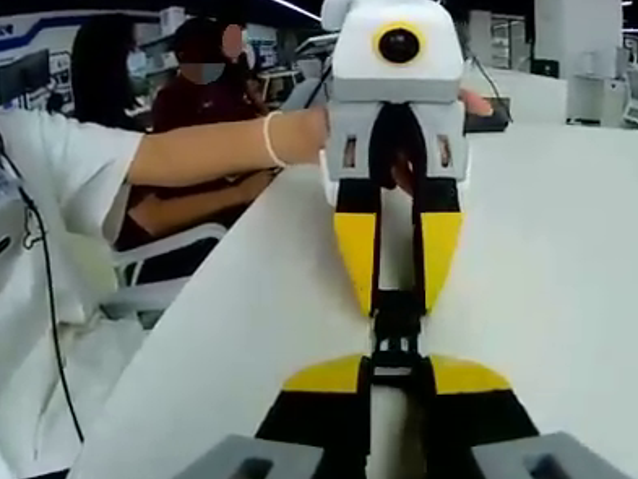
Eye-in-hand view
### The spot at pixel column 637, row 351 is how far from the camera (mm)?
93 mm from the camera.

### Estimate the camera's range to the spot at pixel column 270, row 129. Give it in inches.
Maybe 11.9 in.

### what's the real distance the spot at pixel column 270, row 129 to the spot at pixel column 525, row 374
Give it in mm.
Roughly 277 mm.

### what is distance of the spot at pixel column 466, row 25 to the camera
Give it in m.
The camera is 4.432 m from the spot at pixel column 466, row 25.

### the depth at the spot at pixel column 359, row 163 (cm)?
Looks like 18.3 cm.

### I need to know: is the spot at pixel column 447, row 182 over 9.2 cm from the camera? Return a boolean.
true

